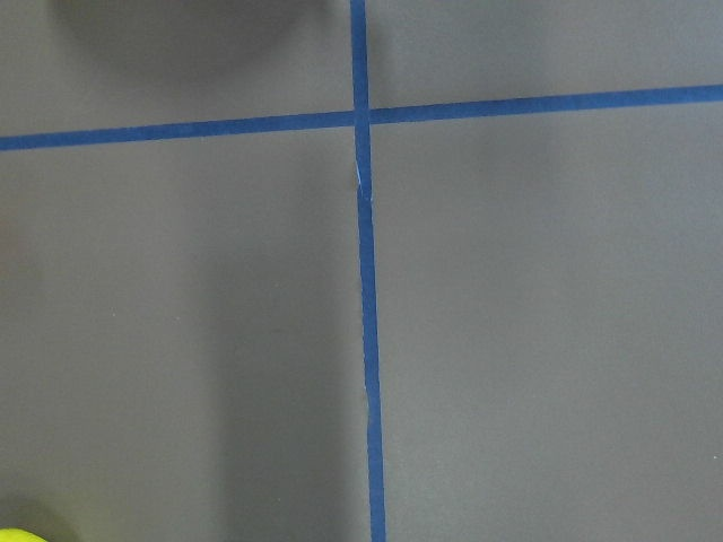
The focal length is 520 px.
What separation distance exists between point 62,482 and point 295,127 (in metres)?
0.299

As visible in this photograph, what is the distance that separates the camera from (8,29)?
0.366 meters

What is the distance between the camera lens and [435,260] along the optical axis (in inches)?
13.42

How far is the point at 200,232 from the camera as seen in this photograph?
0.355 meters

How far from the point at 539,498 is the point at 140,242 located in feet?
1.038

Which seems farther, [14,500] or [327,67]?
[14,500]

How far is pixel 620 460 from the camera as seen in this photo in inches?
13.12

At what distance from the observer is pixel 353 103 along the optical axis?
1.126ft

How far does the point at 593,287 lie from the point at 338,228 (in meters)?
0.168

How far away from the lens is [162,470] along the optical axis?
0.362 m

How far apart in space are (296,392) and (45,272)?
0.196 meters

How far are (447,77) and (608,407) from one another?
0.771 ft

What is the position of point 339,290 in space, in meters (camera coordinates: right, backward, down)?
(-0.016, -0.347, 0.014)

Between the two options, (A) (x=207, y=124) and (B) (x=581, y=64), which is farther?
(A) (x=207, y=124)

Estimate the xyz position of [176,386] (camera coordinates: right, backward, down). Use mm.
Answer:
(-128, -360, 81)

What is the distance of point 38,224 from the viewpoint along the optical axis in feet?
1.202

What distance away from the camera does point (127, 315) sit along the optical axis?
14.24 inches

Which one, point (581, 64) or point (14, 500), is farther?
point (14, 500)

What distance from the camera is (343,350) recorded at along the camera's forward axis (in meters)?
0.348

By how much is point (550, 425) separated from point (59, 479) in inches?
13.45

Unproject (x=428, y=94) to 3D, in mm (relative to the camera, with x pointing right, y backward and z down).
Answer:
(43, -338, -113)
